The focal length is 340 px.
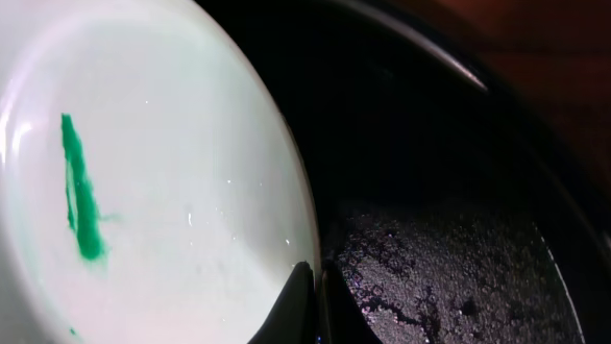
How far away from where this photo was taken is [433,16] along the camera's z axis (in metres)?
0.123

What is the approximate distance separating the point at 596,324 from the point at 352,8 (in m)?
0.131

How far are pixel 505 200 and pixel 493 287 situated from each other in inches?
1.24

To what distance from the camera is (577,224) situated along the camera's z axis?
10.3 cm

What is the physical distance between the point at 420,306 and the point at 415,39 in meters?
0.096

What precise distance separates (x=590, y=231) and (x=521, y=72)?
0.057m

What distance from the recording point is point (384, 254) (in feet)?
0.425

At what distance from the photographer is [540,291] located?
0.117 m

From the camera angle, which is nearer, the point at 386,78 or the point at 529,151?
the point at 529,151

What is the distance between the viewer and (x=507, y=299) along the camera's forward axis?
120 millimetres

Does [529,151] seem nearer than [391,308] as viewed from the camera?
Yes

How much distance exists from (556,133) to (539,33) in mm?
35

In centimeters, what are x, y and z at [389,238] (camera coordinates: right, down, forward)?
(3.2, 2.5, 12.9)

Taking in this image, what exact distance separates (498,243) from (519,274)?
0.013 m

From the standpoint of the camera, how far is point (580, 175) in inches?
3.91

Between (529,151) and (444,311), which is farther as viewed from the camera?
(444,311)

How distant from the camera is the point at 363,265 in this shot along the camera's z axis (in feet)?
0.432

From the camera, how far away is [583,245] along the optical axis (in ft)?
0.340

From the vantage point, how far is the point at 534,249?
11.6 cm

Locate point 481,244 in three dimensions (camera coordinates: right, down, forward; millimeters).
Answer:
(63, 26, 121)

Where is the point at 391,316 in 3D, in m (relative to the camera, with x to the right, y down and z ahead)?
(0.033, 0.055, 0.130)
